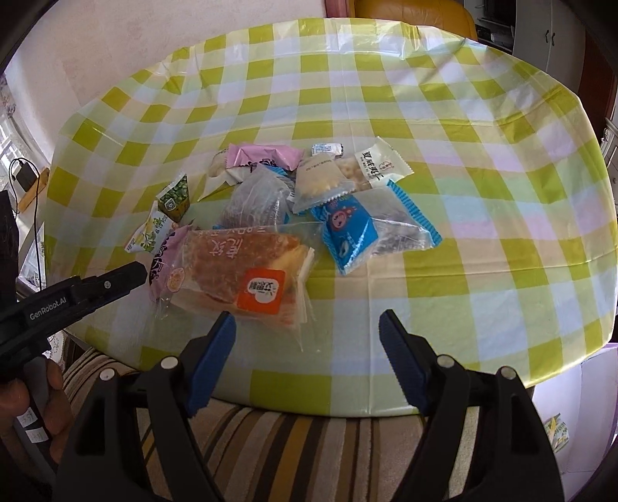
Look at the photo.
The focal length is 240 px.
Does the blue-edged packet at <376, 222> fit in 2 cm of space side to side? no
Okay, the blue-edged packet at <376, 222> versus the pink packet at <280, 155>: which one's closer to the camera? the blue-edged packet
How far does the camera sit from the striped cushion? (in centimetres) 9.8 cm
